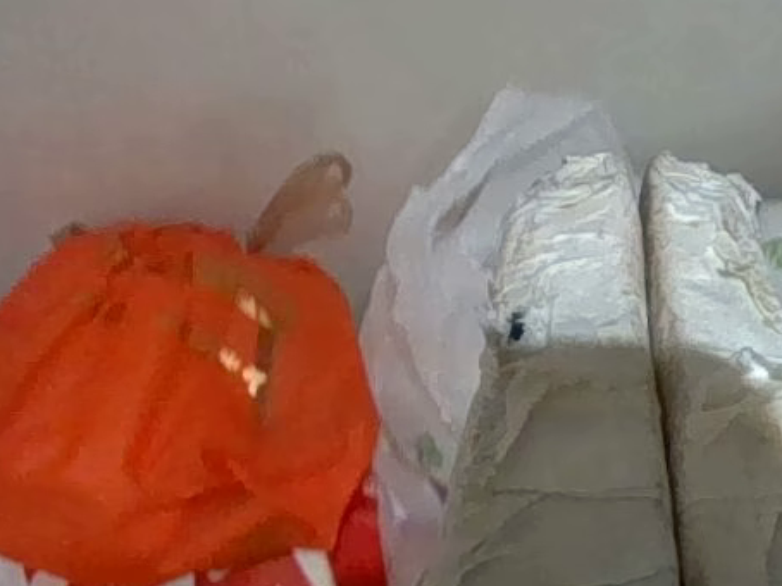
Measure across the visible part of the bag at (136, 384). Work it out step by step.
Physical span ≈ 19.5 cm
Edges: (98, 230), (183, 575)
Apparent span = √((183 − 98)² + (575 − 230)²) = 355 px
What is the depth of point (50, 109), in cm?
59.4
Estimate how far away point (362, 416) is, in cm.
60.6
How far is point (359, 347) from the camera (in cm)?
61.9
